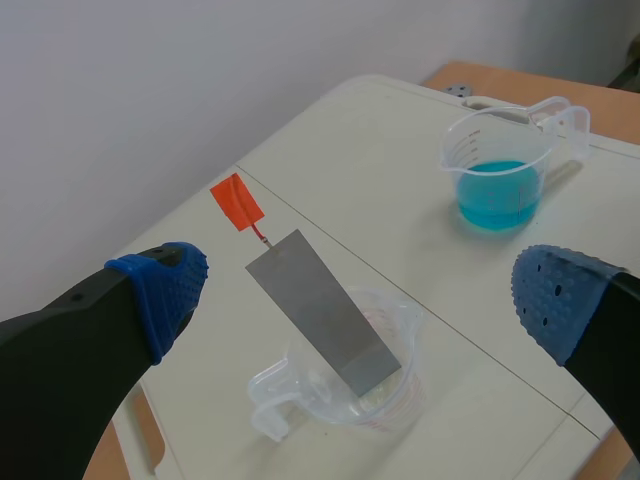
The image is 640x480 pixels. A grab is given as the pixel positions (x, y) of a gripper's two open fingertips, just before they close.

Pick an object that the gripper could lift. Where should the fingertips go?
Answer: [[223, 240], [278, 204]]

